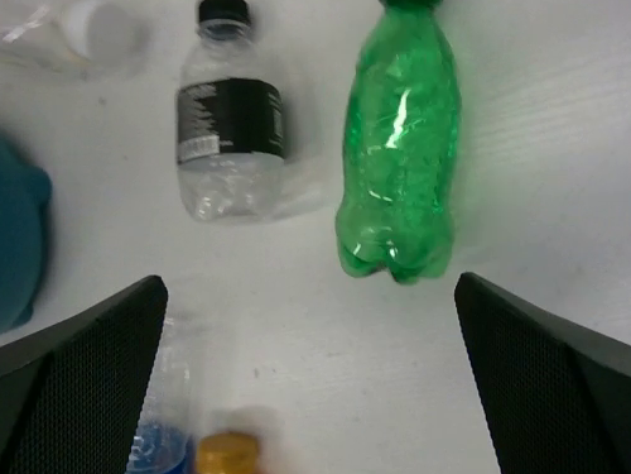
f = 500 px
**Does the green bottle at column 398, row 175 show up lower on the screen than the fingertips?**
no

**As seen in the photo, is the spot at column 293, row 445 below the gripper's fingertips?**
yes

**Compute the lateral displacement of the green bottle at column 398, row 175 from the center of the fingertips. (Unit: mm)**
40 mm right

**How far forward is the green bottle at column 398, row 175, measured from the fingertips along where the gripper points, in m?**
0.083 m

